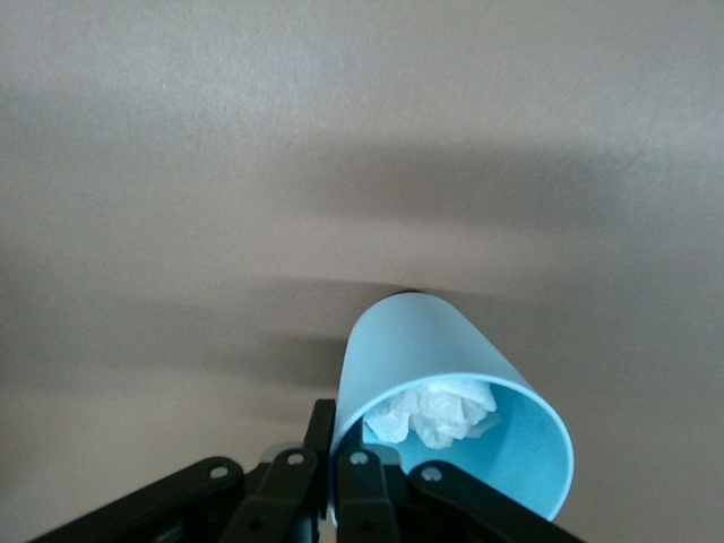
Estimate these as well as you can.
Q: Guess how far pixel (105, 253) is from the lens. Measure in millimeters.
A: 200 mm
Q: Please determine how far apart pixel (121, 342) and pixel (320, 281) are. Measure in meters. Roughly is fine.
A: 0.10 m
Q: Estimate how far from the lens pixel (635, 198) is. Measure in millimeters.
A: 189 mm
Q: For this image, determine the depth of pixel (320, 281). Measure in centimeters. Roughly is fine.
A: 20 cm
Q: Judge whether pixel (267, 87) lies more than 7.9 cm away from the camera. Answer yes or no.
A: yes
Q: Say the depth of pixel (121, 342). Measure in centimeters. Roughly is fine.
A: 21 cm
